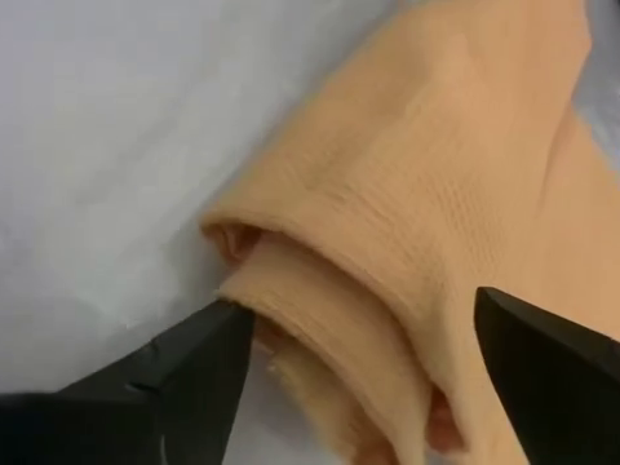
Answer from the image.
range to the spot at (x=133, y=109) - 127 mm
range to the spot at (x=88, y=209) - 113 mm
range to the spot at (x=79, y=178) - 114 mm
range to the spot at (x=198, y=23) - 145 mm
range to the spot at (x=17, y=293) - 101 mm
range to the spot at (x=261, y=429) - 123 mm
